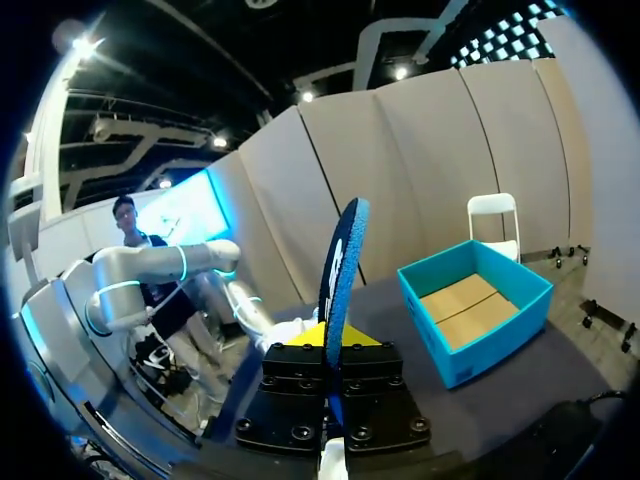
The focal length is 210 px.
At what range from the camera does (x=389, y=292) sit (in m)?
0.787

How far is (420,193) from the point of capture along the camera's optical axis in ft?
5.551

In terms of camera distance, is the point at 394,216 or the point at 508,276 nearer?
the point at 508,276

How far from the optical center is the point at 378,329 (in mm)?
617

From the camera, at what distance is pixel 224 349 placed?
80.62 inches

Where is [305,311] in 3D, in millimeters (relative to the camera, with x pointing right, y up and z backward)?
(-124, -287, -887)

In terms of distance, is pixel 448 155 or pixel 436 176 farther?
pixel 436 176

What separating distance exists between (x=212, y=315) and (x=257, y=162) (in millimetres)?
1905

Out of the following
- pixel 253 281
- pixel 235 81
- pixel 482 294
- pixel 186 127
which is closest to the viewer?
pixel 482 294

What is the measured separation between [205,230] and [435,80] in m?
2.491

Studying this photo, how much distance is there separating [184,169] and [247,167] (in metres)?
4.436

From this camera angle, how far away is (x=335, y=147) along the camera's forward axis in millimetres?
1457

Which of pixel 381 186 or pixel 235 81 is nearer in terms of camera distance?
pixel 381 186

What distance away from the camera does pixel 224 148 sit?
5063mm

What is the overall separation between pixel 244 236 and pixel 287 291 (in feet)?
2.424

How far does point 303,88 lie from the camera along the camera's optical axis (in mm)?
4385

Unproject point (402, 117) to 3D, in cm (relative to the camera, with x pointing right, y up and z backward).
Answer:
(57.4, 107.3, -145.6)

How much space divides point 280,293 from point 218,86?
4.380m

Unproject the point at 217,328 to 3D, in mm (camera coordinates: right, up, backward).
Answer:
(-1470, -1044, -2229)

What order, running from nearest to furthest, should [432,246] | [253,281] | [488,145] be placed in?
[488,145] < [432,246] < [253,281]

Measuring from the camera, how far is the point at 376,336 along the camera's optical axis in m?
0.593

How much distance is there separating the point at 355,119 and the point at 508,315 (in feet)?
5.265

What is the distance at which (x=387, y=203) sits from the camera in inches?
65.00
